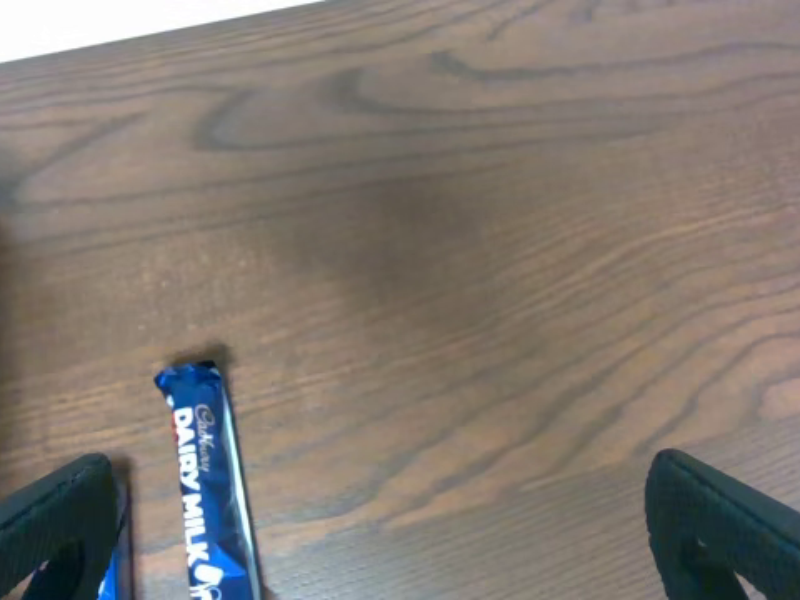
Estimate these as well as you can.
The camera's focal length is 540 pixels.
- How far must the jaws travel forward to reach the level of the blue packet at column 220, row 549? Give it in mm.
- 112 mm from the fingertips.
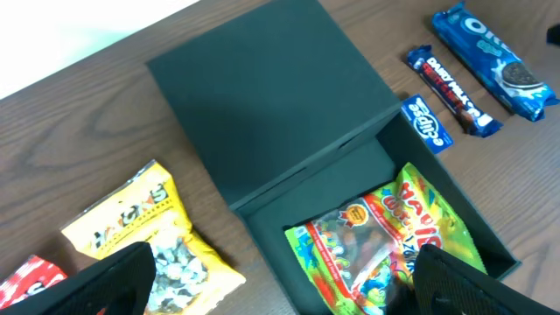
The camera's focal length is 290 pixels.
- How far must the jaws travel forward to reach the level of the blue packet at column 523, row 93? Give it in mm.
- 283 mm from the fingertips.
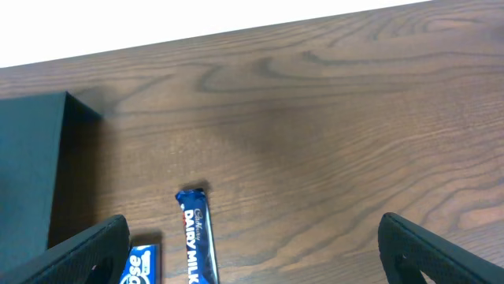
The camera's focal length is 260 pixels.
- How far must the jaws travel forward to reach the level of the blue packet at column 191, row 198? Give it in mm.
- 167 mm from the fingertips.
